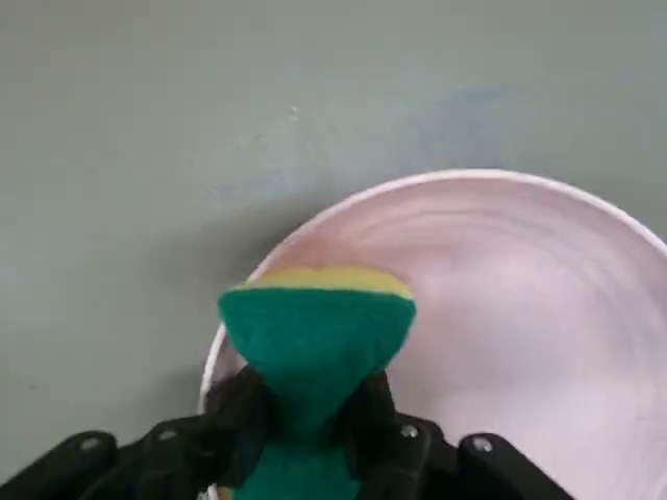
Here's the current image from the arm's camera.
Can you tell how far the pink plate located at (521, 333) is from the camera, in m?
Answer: Roughly 0.166 m.
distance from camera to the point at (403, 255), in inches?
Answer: Estimated at 6.4 in.
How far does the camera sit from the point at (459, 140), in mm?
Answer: The point at (459, 140) sits about 160 mm away.
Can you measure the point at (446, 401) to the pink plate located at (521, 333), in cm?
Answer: That's roughly 4.2 cm.
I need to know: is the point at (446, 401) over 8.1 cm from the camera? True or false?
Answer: true
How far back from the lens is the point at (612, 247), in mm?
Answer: 148 mm.
